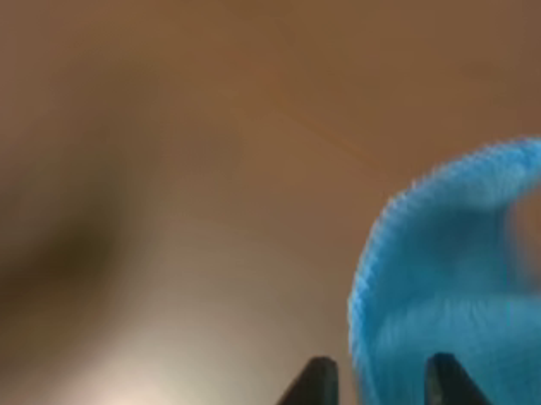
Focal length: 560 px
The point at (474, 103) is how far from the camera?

Approximately 37.7 centimeters

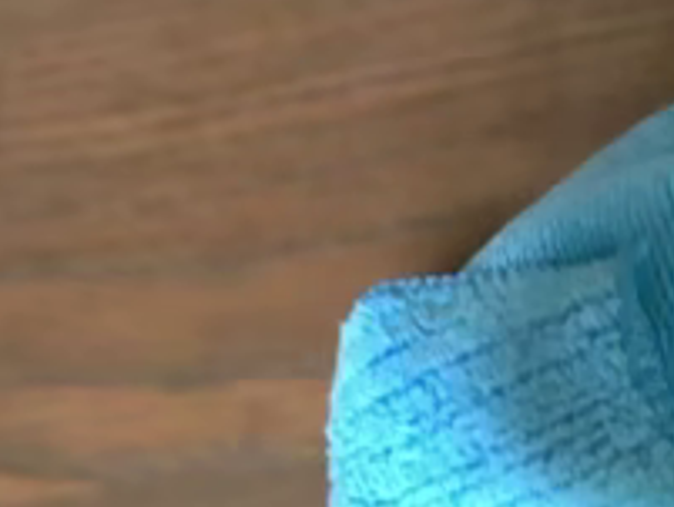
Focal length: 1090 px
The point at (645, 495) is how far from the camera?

Approximately 16.1 centimeters

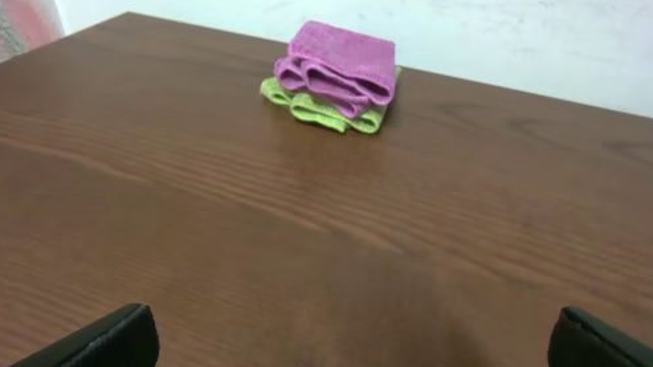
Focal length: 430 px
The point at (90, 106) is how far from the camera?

Approximately 46.5 centimeters

